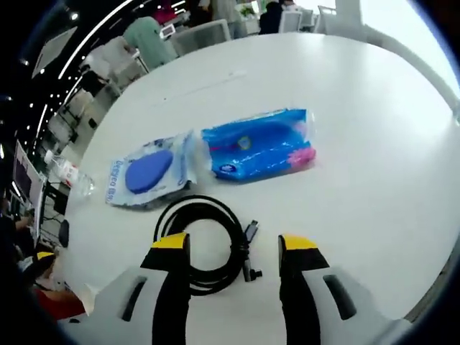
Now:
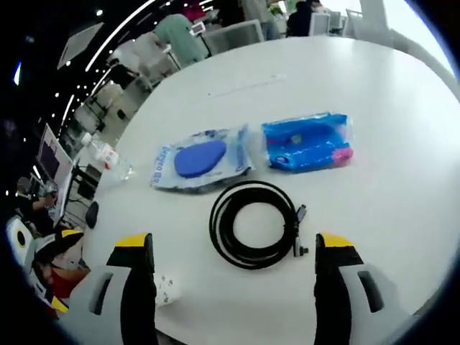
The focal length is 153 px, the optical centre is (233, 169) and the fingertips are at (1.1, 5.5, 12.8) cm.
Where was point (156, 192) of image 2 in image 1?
[112, 209]
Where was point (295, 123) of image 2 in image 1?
[244, 124]
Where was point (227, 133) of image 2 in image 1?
[173, 141]
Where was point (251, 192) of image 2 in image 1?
[194, 208]
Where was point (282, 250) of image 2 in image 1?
[231, 274]
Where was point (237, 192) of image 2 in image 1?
[181, 208]
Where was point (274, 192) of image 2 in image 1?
[217, 208]
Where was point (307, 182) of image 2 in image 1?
[259, 192]
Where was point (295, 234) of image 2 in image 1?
[245, 257]
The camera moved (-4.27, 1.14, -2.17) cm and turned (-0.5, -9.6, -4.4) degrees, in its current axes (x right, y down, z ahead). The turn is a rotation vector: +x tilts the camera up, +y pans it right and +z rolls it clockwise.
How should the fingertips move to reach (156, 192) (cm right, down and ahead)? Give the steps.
In image 1: (112, 209)
Lens distortion: too large to triangulate
Estimated depth ~ 27.8 cm
Right of the camera ~ -15.5 cm
Down from the camera ~ 4.5 cm
From the fingertips = (right, down, depth) - fingertips = (-15.5, 4.5, 27.8) - (1.1, 5.5, 12.8) = (-16.6, -1.0, 15.0) cm
Between the fingers? no
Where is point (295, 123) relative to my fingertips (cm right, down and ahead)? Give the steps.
In image 1: (244, 124)
Lens distortion: too large to triangulate
Estimated depth ~ 19.2 cm
Right of the camera ~ 8.6 cm
Down from the camera ~ -6.5 cm
From the fingertips = (right, down, depth) - fingertips = (8.6, -6.5, 19.2) - (1.1, 5.5, 12.8) = (7.5, -12.0, 6.4) cm
Between the fingers? no
